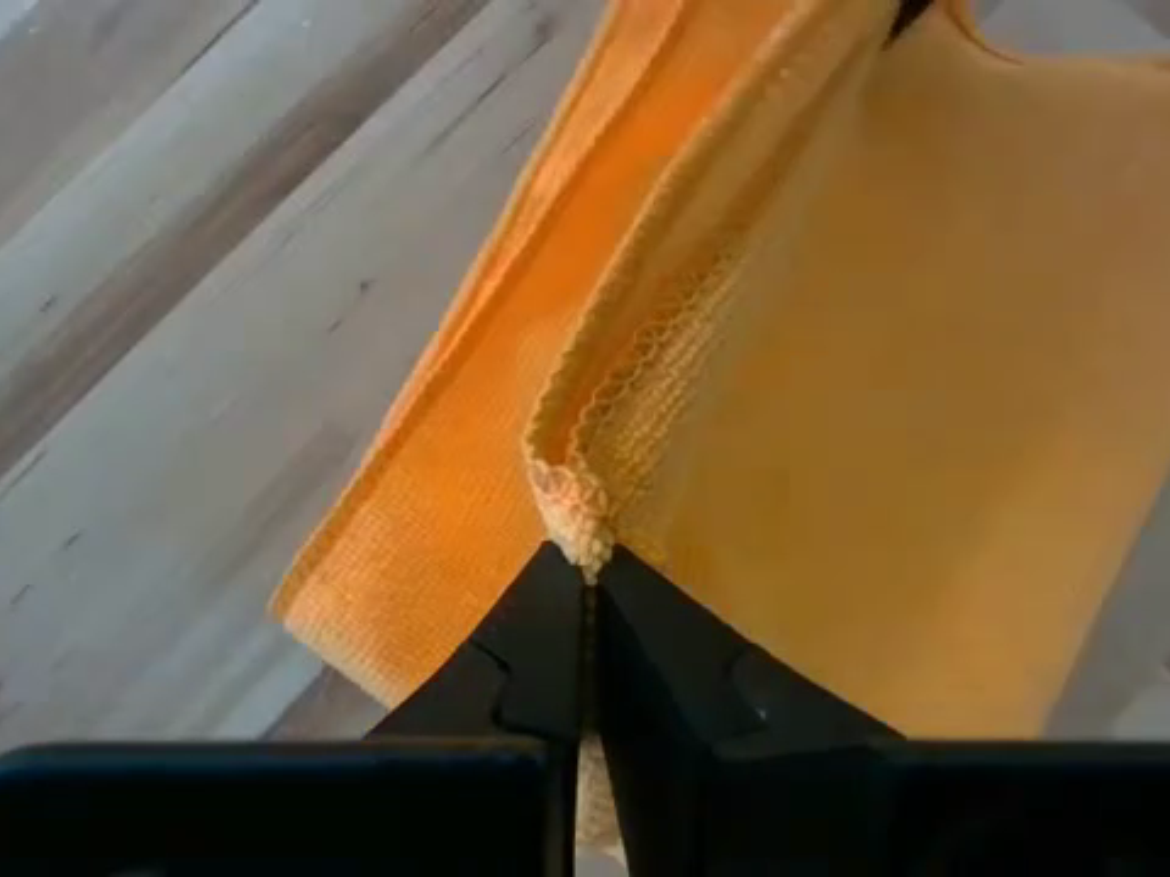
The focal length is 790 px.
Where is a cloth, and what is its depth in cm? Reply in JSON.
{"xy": [822, 356], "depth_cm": 17.5}
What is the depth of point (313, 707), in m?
0.176
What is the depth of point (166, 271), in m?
0.190
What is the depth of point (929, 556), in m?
0.171
